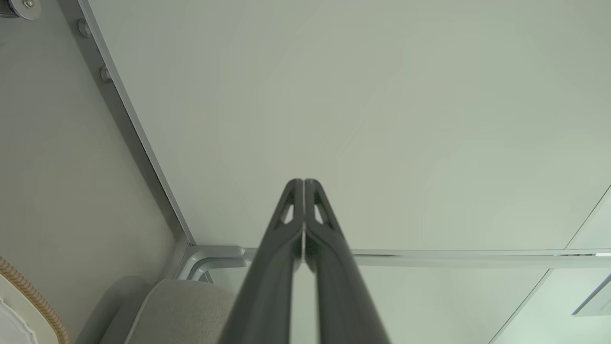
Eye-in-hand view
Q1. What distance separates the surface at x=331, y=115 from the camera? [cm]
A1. 60

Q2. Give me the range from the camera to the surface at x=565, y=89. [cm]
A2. 53

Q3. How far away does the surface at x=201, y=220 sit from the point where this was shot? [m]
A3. 0.83

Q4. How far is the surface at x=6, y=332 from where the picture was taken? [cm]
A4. 33

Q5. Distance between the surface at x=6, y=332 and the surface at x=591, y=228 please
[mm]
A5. 1260

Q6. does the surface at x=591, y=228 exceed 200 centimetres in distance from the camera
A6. No

